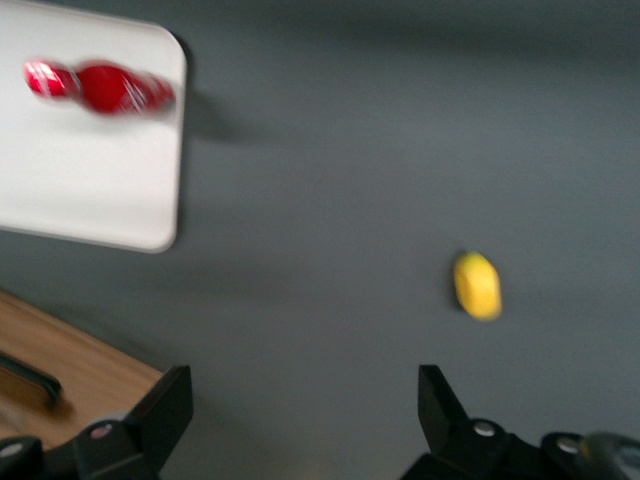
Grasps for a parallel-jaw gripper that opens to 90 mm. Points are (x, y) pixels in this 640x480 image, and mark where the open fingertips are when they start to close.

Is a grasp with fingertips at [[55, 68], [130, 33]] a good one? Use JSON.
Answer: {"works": false, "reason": "finger_hits_object"}

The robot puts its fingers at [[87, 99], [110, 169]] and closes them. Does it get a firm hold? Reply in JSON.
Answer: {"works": false, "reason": "finger_hits_object"}

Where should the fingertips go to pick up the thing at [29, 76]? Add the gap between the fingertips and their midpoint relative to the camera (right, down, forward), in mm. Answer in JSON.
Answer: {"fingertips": [[82, 55], [82, 118]], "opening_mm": 50, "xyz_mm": [-202, -128, 318]}

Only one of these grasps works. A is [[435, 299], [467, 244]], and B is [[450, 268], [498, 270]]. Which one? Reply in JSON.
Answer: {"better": "B", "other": "slips"}

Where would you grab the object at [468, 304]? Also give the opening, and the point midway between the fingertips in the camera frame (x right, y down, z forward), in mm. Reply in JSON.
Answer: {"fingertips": [[451, 306], [499, 262]], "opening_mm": 85, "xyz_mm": [199, 59, 509]}

